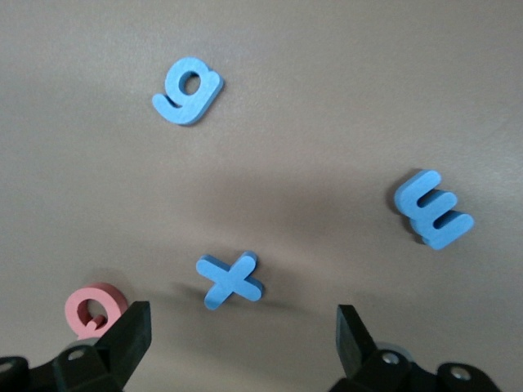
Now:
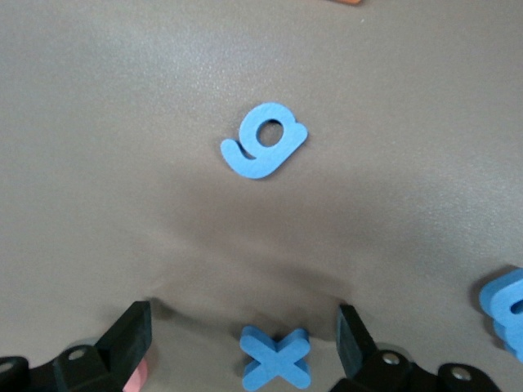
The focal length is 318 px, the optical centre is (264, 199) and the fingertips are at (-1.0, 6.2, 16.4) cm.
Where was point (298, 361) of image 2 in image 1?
[247, 277]
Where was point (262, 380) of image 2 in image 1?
[221, 298]
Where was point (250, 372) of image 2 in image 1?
[209, 292]
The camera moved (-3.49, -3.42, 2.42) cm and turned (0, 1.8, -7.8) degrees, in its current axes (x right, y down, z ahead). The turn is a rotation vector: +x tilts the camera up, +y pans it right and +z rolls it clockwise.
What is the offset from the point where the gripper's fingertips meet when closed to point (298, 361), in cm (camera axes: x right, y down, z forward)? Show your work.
In image 1: (247, 277)
Lens distortion: small
Corrected for the turn = (247, 277) rotated by (0, -1.8, 7.8) degrees = (227, 273)
Shift in y = 273 - 361 = -88 px
Pixels from centre = 273 - 199 = 74 px
Depth = (focal length * move down - pixels from centre * move ahead) / shift = (318 * (-3.42) - 74 * 2.42) / (-88) = (-1087.56 - 179.08) / (-88) = -1266.64 / (-88) = 14.4 cm
Right of the camera = (x - centre x) * depth / focal length = (298 - 264) * 14.4 / 318 = 1.5 cm
Down from the camera = (y - centre y) * depth / focal length = (361 - 199) * 14.4 / 318 = 7.3 cm
Offset = (right, down, depth) - fingertips = (1.5, 7.3, 14.4) - (-1.0, 6.2, 16.4) = (2.5, 1.1, -2.0) cm
Is that point where the fingertips would close? maybe
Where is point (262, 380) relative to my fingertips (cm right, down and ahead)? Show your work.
In image 1: (221, 298)
Lens distortion: small
Corrected for the turn = (221, 298) rotated by (0, -1.8, 7.8) degrees = (198, 291)
Shift in y = 291 - 380 = -89 px
Pixels from centre = 291 - 199 = 92 px
Depth = (focal length * move down - pixels from centre * move ahead) / shift = (318 * (-3.42) - 92 * 2.42) / (-89) = (-1087.56 - 222.64) / (-89) = -1310.2 / (-89) = 14.7 cm
Right of the camera = (x - centre x) * depth / focal length = (262 - 264) * 14.7 / 318 = -0.1 cm
Down from the camera = (y - centre y) * depth / focal length = (380 - 199) * 14.7 / 318 = 8.4 cm
Offset = (right, down, depth) - fingertips = (-0.1, 8.4, 14.7) - (-1.0, 6.2, 16.4) = (0.9, 2.2, -1.7) cm
Is that point where the fingertips would close? no
